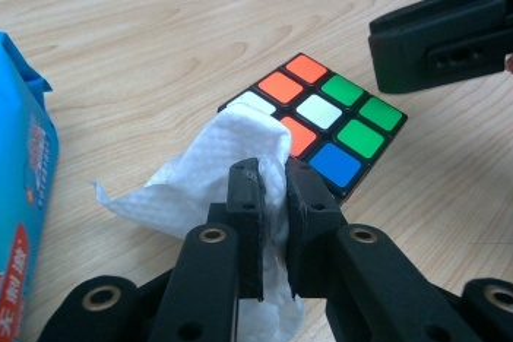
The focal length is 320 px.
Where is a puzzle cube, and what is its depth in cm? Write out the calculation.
Position in the image: (325, 122)
Edges: (266, 76), (377, 160)
Apparent span = √((377 − 266)² + (160 − 76)²) = 139 px
Actual span ≈ 5.5 cm
Depth = focal length × actual span ÷ apparent span = 320 × 5.5 ÷ 139 = 12.7 cm
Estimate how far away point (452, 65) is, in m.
0.11
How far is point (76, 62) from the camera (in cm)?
20.5
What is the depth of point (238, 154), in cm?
9.3
